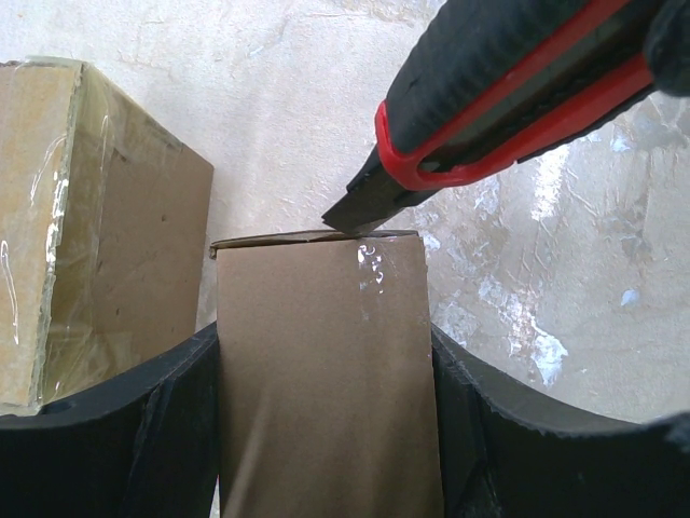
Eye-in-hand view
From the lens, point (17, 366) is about 12.5 centimeters away.
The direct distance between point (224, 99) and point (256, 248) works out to 15.7 centimeters.
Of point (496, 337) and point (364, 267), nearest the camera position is point (364, 267).
